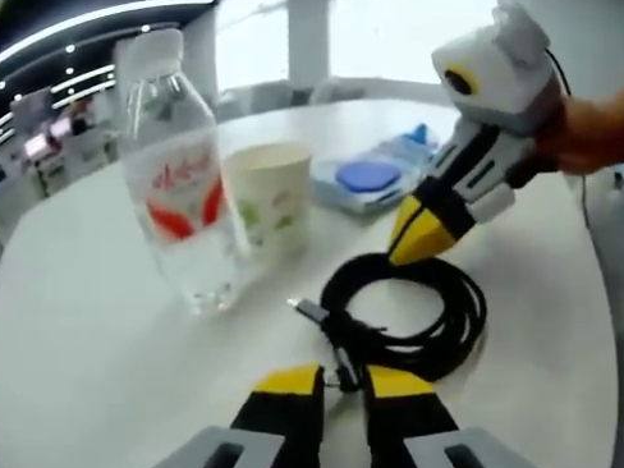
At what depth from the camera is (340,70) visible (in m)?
2.63

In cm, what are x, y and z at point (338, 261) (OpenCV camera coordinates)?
(2.1, 2.2, 21.5)

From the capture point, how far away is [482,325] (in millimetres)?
132

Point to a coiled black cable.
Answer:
[413,316]

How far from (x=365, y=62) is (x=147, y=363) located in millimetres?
3032

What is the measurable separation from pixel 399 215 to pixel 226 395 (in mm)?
170

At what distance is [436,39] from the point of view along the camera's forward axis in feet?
6.02

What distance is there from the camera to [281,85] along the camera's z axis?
246.7 cm

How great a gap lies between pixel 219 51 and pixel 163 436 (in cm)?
488.1

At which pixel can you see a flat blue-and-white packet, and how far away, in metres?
[368, 179], 0.329 metres

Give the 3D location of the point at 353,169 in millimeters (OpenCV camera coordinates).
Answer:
(55, -89, 361)

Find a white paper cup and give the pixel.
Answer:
(269, 195)

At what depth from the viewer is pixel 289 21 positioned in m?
2.62

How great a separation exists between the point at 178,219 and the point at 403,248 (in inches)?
5.62

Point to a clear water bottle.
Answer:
(177,183)

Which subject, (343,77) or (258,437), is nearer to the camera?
(258,437)

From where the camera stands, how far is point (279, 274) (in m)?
0.21

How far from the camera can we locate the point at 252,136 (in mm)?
682

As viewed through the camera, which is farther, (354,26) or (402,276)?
(354,26)

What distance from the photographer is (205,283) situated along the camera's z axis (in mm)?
161

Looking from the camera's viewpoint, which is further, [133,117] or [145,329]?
[145,329]

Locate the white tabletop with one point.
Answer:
[87, 335]
